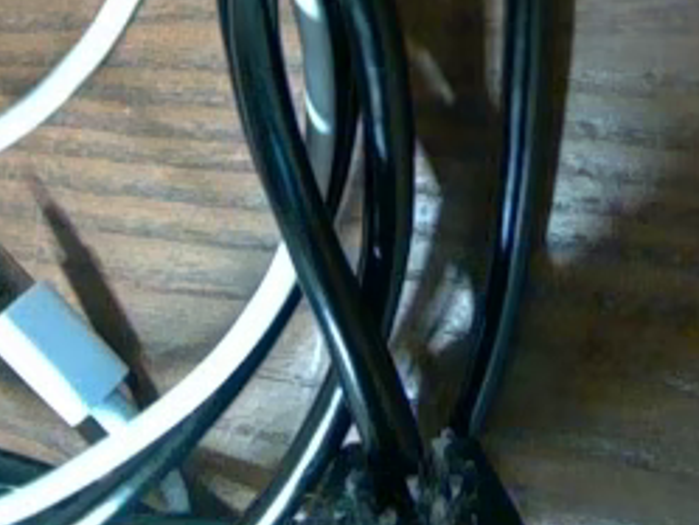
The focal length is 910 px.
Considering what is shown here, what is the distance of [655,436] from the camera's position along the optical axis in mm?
90

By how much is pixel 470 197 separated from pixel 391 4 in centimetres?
2.1

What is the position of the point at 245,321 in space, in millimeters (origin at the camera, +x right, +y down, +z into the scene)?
(-11, 6, 102)

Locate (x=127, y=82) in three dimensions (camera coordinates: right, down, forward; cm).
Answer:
(-2.6, -2.1, 10.7)

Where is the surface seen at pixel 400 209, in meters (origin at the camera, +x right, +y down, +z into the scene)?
(0.005, -0.005, 0.088)

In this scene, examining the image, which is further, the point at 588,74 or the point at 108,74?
the point at 108,74

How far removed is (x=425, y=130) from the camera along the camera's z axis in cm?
9.2

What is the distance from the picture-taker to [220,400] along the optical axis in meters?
0.10

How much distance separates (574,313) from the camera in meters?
0.09

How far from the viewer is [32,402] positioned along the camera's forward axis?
13.1 cm

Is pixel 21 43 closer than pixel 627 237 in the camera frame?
No

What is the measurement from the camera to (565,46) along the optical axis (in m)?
0.08

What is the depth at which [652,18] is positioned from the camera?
79 mm

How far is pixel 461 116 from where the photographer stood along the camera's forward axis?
90 millimetres

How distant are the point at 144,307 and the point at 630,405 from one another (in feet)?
0.20

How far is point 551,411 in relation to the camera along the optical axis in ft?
0.31

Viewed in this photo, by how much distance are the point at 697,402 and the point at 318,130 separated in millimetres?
45

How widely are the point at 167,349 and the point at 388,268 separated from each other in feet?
0.13

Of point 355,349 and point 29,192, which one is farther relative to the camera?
point 29,192

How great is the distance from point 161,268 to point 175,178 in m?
0.01
